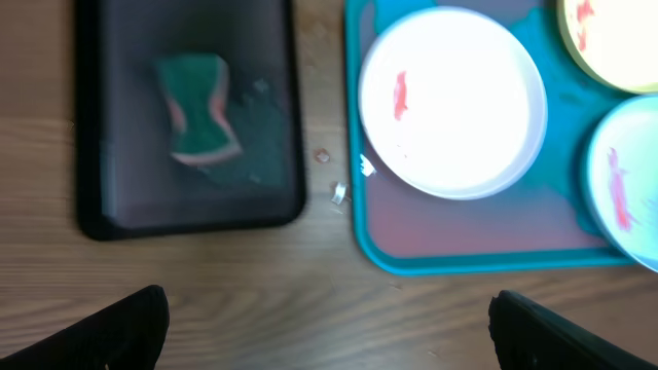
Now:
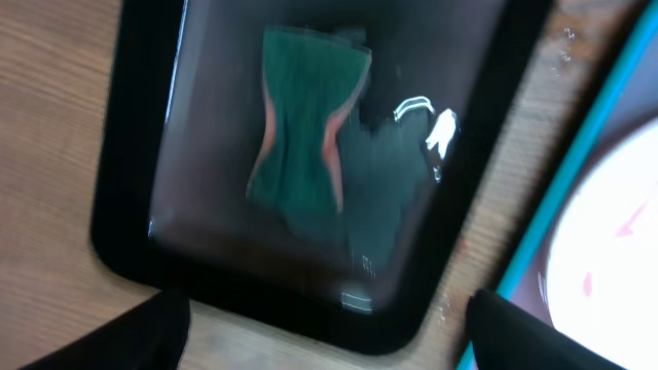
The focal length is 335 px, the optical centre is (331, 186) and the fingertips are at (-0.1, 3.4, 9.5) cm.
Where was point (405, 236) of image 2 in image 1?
[286, 158]
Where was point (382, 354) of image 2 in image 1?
[290, 220]
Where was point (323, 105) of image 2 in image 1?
[205, 91]
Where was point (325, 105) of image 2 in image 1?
[205, 91]
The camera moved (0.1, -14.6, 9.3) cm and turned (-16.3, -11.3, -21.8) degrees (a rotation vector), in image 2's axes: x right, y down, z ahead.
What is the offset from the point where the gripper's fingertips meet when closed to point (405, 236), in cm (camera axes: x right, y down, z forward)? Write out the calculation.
Match in image 1: (286, 158)
Lens distortion: small
With the camera's turn undone = (286, 158) rotated by (16.3, 11.3, 21.8) degrees = (384, 56)
Disparity in y = 56 - 236 = -180 px
Pixels from centre = 56 - 186 = -130 px
Depth = (focal length * move down - pixels from centre * move ahead) / disparity = (335 * (-14.6) - (-130) * 9.3) / (-180) = (-4891 - (-1209)) / (-180) = -3682 / (-180) = 20.5 cm
Right of the camera = (x - centre x) * depth / focal length = (405 - 331) * 20.5 / 335 = 4.5 cm
Down from the camera = (y - centre y) * depth / focal length = (236 - 186) * 20.5 / 335 = 3.1 cm
From the fingertips = (right, down, depth) - fingertips = (4.5, 3.1, 20.5) - (-0.1, 3.4, 9.5) = (4.6, -0.3, 11.0) cm
Between the fingers? no
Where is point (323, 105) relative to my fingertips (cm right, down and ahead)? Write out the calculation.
Match in image 1: (205, 91)
Lens distortion: small
With the camera's turn undone = (205, 91) rotated by (16.3, 11.3, 21.8) degrees = (329, -49)
Disparity in y = -49 - 105 = -154 px
Pixels from centre = -49 - 186 = -235 px
Depth = (focal length * move down - pixels from centre * move ahead) / disparity = (335 * (-14.6) - (-235) * 9.3) / (-154) = (-4891 - (-2185.5)) / (-154) = -2705.5 / (-154) = 17.6 cm
Right of the camera = (x - centre x) * depth / focal length = (323 - 331) * 17.6 / 335 = -0.4 cm
Down from the camera = (y - centre y) * depth / focal length = (105 - 186) * 17.6 / 335 = -4.3 cm
From the fingertips = (right, down, depth) - fingertips = (-0.4, -4.3, 17.6) - (-0.1, 3.4, 9.5) = (-0.3, -7.7, 8.1) cm
Between the fingers? no
